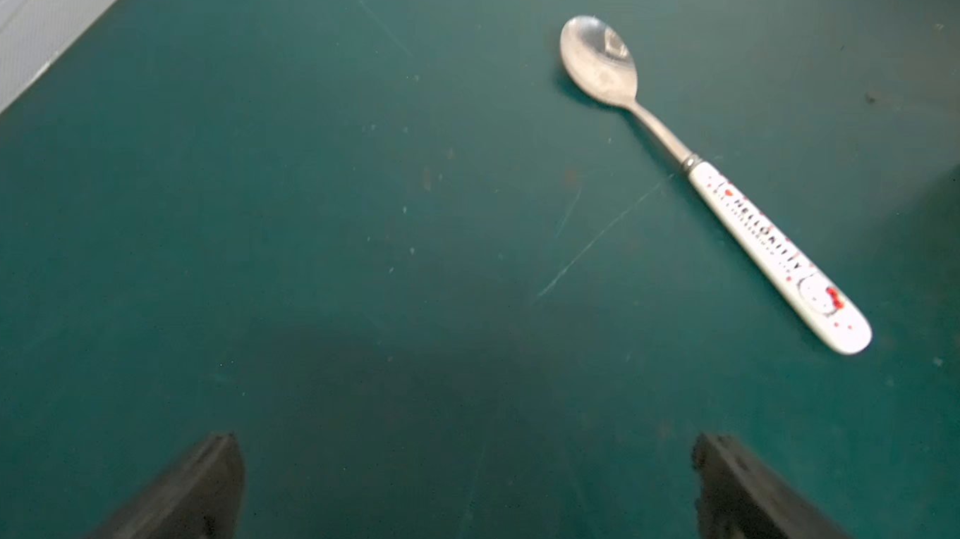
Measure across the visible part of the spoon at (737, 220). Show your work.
True size ≈ 17.4 cm
Edges: (566, 24), (853, 353)
Size in the image = √((853 - 566)² + (353 - 24)²) = 437 px
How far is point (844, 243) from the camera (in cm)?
19.3
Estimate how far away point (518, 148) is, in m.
0.211
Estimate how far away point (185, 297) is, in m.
0.165
